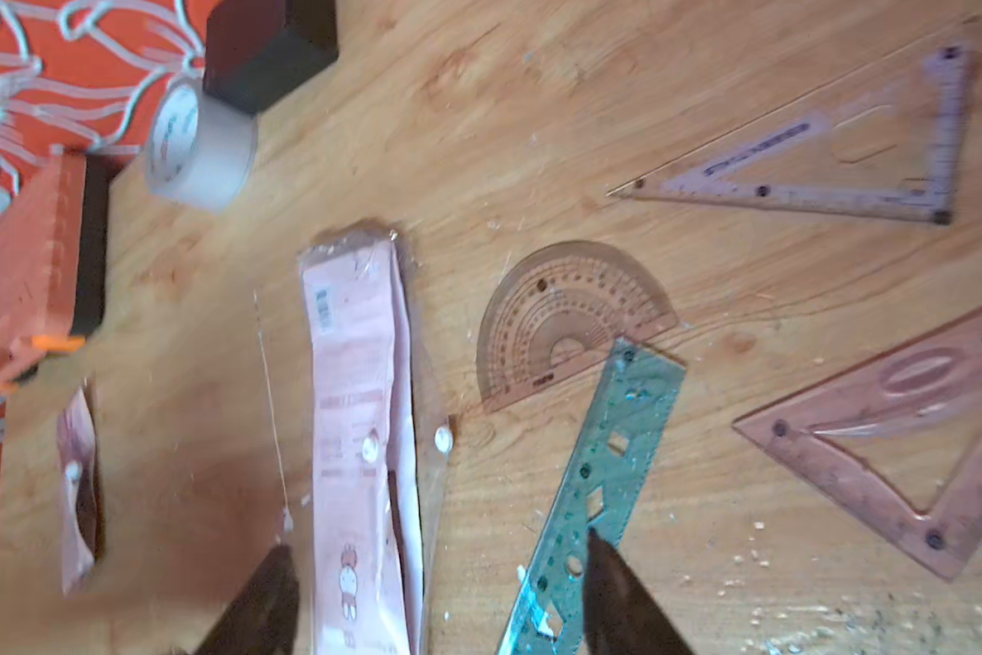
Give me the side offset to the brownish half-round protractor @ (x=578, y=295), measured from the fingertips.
6.1 cm right
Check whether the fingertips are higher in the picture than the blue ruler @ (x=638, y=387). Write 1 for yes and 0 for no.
0
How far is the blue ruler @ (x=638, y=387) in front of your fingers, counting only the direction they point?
Around 12.2 cm
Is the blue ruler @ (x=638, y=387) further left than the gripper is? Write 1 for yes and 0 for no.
0
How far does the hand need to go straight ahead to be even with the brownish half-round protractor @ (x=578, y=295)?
Around 15.9 cm
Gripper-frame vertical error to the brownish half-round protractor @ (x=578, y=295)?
4.1 cm down
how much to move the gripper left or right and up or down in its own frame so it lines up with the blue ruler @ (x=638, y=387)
8.0 cm right, 6.1 cm down
